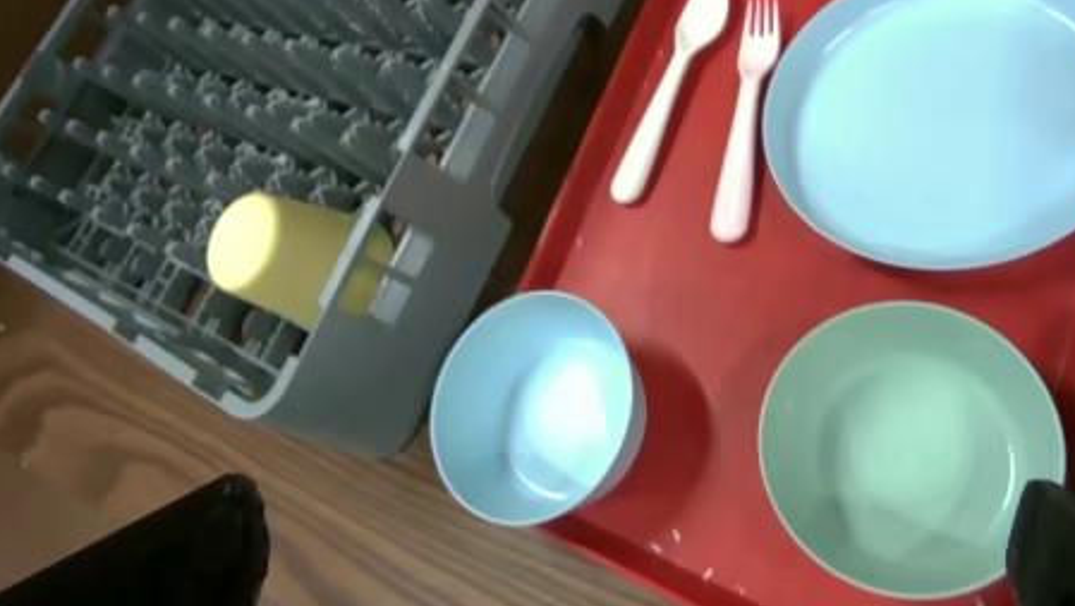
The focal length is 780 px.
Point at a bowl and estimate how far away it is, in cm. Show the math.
Location: (913, 434)
Edge pixels: (828, 570), (982, 325)
Apparent span = sqrt((982 - 828)^2 + (570 - 325)^2) = 289 px
Actual span ≈ 12.0 cm
Distance = focal length * actual span / apparent span = 780 * 12.0 / 289 = 32.4 cm
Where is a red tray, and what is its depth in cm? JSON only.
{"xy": [717, 305], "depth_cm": 42.3}
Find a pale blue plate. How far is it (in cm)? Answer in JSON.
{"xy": [961, 116], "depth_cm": 40.5}
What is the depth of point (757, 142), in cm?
45.2
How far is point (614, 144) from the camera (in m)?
0.49
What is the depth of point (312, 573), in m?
0.47
